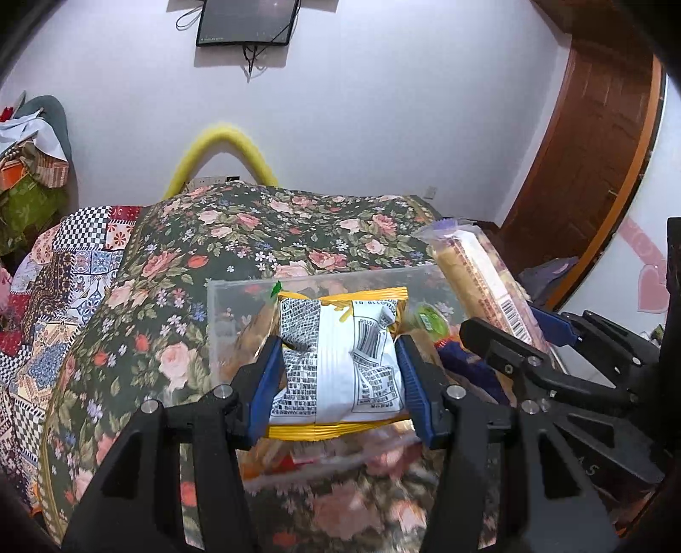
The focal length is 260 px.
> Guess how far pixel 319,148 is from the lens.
48.2 in.
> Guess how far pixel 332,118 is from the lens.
44.3 in.
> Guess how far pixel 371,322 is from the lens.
4.2 in.
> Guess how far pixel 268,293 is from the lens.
8.5 in.
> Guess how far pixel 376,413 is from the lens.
3.6 in.
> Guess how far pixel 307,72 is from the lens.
36.3 in.
